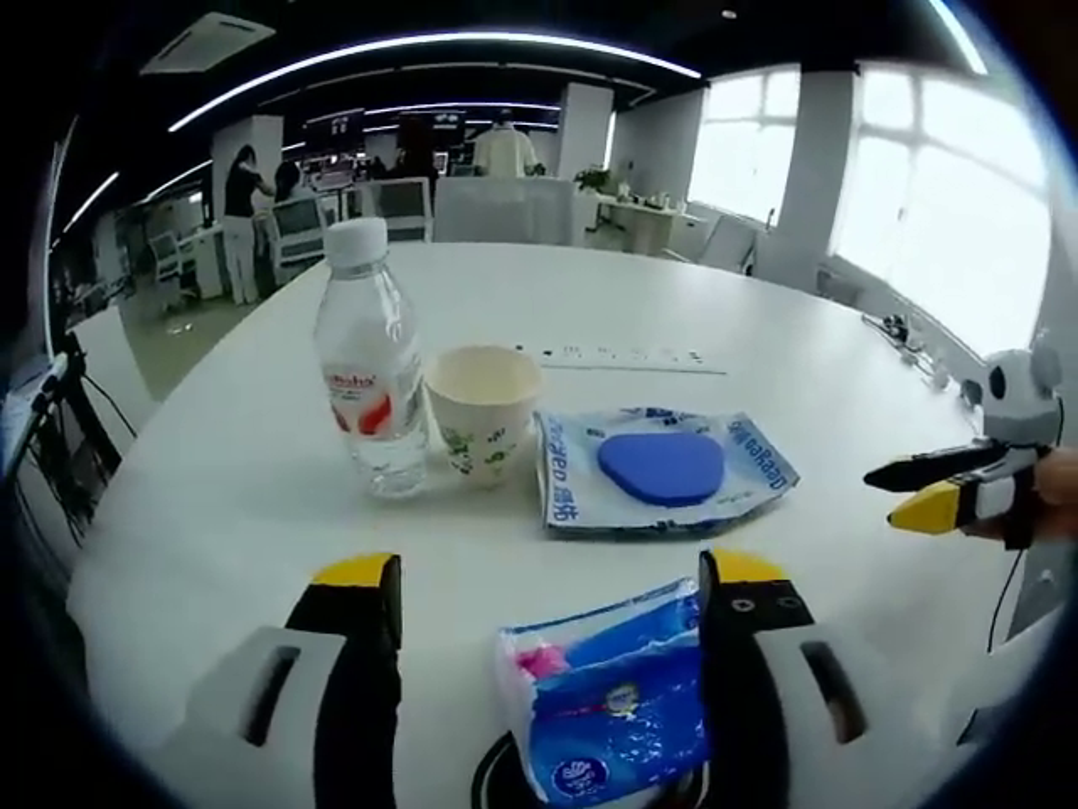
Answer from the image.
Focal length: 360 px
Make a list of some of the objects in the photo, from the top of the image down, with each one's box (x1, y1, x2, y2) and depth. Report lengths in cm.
1. green potted plant: [574, 167, 610, 192]; 309.0 cm
2. office chair: [354, 177, 433, 241]; 207.2 cm
3. office chair: [435, 177, 579, 246]; 96.7 cm
4. office chair: [271, 197, 327, 285]; 189.5 cm
5. office chair: [697, 214, 758, 275]; 154.3 cm
6. office chair: [662, 216, 719, 263]; 289.5 cm
7. clear plastic water bottle: [315, 217, 430, 497]; 15.6 cm
8. white ruler: [514, 344, 728, 376]; 42.4 cm
9. paper cup: [426, 346, 542, 485]; 23.1 cm
10. blue white plastic packet: [536, 408, 800, 534]; 23.6 cm
11. blue oval object: [598, 433, 724, 507]; 25.9 cm

